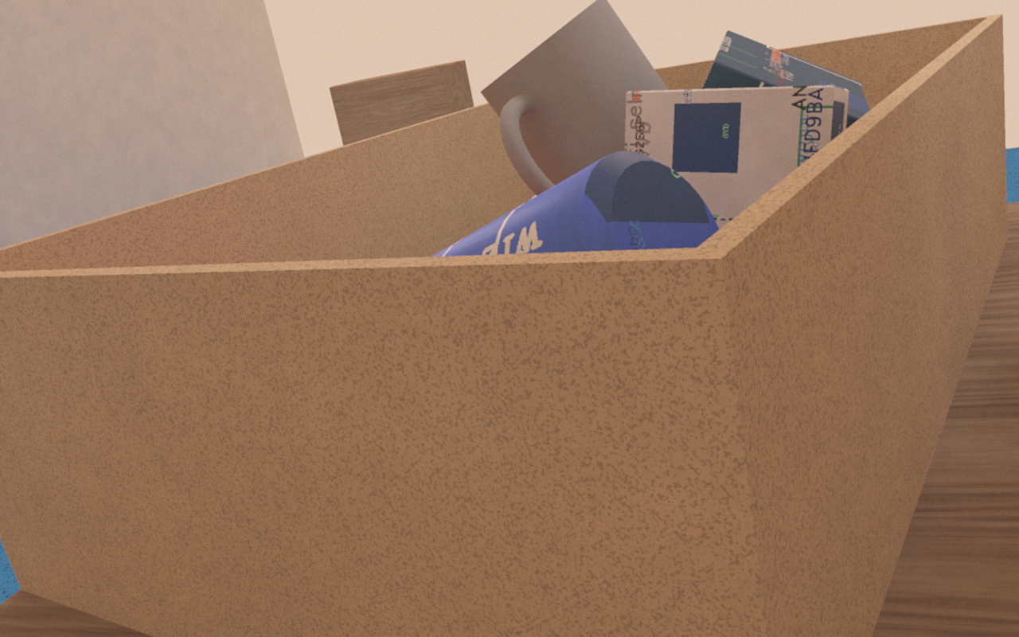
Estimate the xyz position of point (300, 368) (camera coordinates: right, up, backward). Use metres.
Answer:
(-0.065, -0.015, -0.276)

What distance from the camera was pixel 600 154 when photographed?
0.456 m

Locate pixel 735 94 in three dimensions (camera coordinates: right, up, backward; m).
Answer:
(0.095, 0.094, -0.373)

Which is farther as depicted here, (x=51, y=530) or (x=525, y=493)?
(x=51, y=530)

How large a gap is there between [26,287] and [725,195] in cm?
28.8

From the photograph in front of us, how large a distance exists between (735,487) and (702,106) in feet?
0.722

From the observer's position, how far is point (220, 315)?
289mm

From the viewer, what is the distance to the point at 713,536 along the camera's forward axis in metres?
0.215

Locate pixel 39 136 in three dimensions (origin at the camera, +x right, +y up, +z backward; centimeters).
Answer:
(-202.3, 78.3, -382.3)

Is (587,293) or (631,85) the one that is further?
(631,85)

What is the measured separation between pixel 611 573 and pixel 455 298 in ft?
0.277

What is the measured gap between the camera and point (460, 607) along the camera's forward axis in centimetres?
27.6

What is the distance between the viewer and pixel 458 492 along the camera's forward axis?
0.258 meters

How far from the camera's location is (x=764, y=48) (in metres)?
0.484

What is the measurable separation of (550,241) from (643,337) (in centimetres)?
6.8

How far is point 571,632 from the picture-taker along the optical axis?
25.4cm

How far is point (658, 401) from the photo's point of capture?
0.688ft

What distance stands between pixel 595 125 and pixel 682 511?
276 millimetres

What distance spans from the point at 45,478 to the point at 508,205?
19.55 inches

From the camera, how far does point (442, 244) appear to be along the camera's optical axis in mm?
736

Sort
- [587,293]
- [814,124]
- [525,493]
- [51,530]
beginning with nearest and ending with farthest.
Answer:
1. [587,293]
2. [525,493]
3. [814,124]
4. [51,530]

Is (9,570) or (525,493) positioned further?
(9,570)

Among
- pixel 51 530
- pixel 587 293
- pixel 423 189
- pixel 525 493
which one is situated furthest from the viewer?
pixel 423 189
